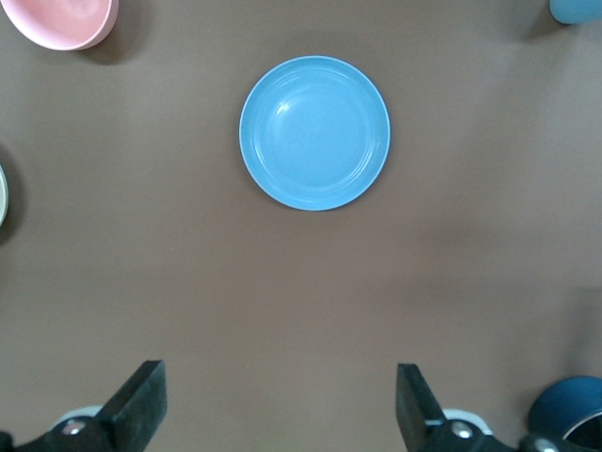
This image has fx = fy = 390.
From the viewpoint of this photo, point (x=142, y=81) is 0.539 m away.
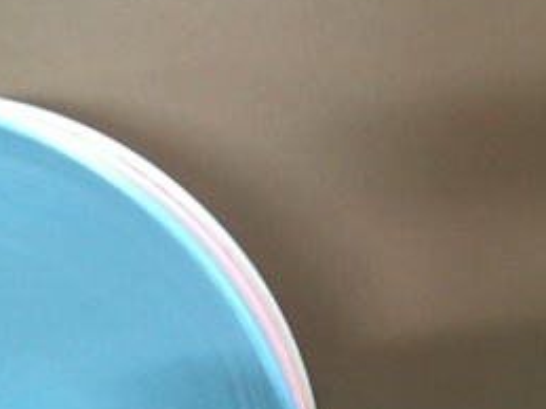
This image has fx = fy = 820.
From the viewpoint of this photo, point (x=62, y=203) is 0.223 m away.
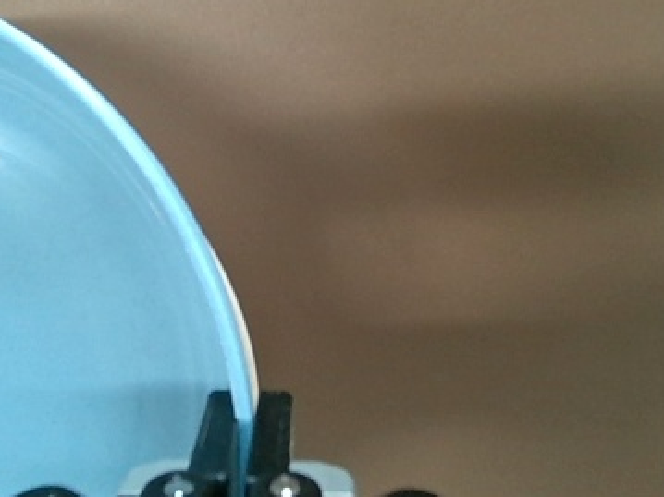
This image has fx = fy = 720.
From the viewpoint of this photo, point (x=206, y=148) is 0.214 m away.
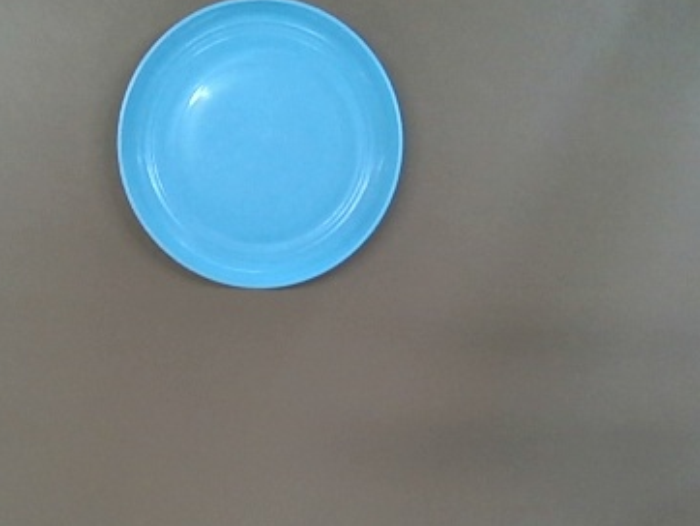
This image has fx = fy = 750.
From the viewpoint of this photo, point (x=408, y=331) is 0.581 m away.
